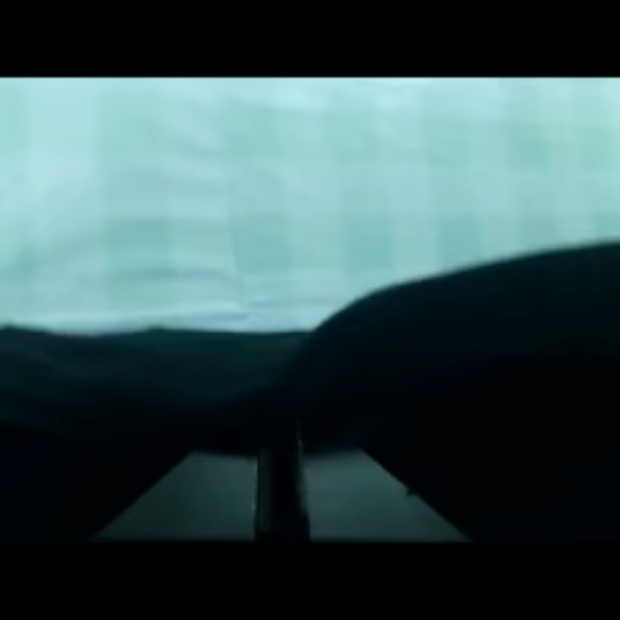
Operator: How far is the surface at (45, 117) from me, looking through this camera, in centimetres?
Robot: 38.5 cm.
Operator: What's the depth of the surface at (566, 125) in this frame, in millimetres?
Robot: 540 mm.
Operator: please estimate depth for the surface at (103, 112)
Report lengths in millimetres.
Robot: 399 mm.
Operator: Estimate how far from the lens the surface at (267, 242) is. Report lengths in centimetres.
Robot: 42.6 cm.
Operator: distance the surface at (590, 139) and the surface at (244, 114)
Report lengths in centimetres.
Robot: 30.0 cm.
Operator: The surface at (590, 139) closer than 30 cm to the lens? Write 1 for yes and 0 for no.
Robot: 0
